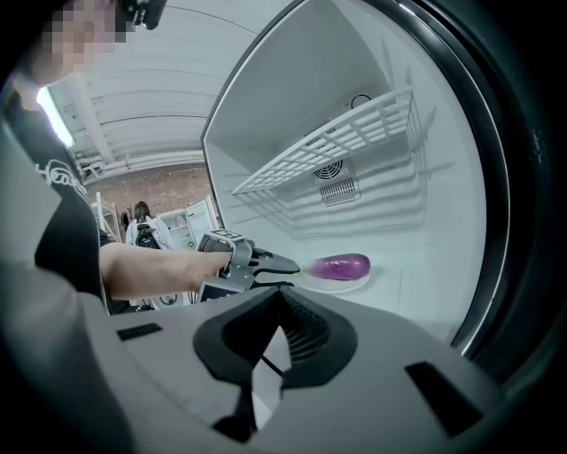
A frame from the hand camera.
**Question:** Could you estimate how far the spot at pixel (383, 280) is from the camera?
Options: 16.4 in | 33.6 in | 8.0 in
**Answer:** 8.0 in

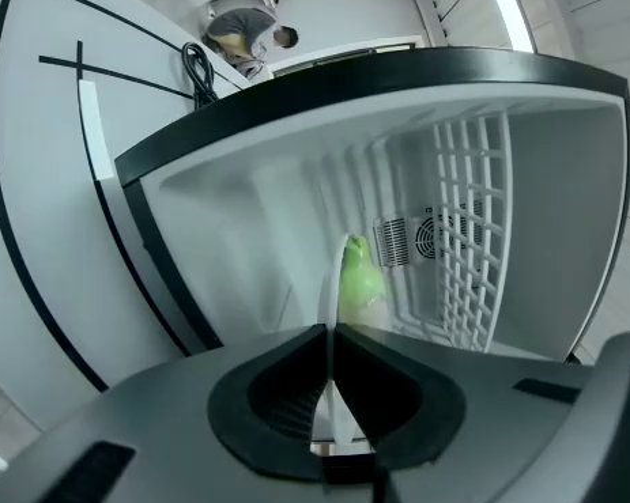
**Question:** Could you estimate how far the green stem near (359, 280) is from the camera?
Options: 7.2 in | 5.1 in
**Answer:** 5.1 in

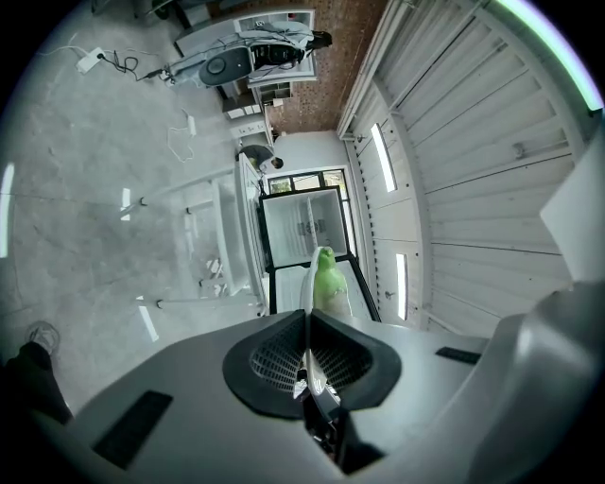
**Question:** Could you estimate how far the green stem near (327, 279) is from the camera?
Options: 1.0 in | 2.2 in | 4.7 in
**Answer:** 4.7 in

